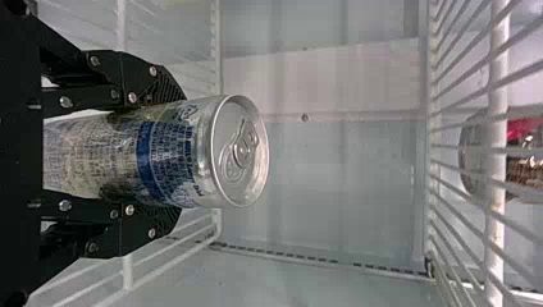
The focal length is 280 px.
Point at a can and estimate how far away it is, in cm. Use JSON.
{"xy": [176, 154], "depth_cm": 11.5}
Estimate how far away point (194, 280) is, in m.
0.30
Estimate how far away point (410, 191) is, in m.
0.35
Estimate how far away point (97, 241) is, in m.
0.11
